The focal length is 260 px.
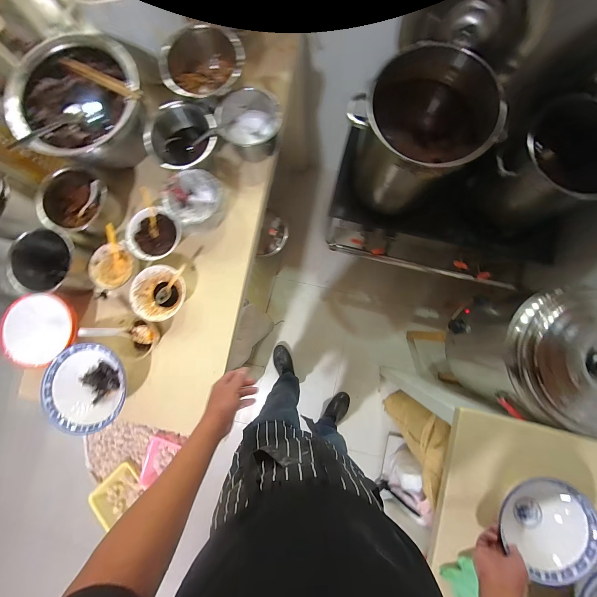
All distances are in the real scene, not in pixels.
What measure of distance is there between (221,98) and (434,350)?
133.7 cm

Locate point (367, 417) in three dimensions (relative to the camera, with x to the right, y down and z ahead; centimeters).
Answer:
(35.6, 61.3, 135.0)

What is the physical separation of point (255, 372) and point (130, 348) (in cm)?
77.1

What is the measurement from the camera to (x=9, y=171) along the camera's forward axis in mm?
1354

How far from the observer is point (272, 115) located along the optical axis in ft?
2.181

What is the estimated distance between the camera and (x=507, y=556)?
20.73 inches

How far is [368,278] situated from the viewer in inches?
53.79

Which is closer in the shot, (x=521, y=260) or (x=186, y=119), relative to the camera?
(x=186, y=119)

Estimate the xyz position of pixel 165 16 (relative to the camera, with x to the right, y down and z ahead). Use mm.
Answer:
(-320, -682, 631)

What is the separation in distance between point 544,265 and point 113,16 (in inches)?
58.03

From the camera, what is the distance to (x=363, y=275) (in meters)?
1.366

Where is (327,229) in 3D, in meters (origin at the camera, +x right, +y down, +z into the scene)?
(0.154, -0.365, 1.377)

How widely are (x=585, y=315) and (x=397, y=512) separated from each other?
1071 mm

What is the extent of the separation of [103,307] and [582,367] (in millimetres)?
1157

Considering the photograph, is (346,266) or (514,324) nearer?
(514,324)

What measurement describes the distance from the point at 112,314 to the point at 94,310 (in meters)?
0.076

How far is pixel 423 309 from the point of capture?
1394mm

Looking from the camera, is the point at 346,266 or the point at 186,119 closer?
the point at 186,119

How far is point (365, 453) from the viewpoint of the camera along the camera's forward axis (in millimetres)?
1307

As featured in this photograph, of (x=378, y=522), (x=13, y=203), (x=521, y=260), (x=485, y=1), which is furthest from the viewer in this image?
(x=13, y=203)

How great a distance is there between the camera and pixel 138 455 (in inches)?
35.93

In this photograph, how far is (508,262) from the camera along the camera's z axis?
1077 millimetres

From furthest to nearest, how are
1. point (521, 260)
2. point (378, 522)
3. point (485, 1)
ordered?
point (521, 260) → point (485, 1) → point (378, 522)
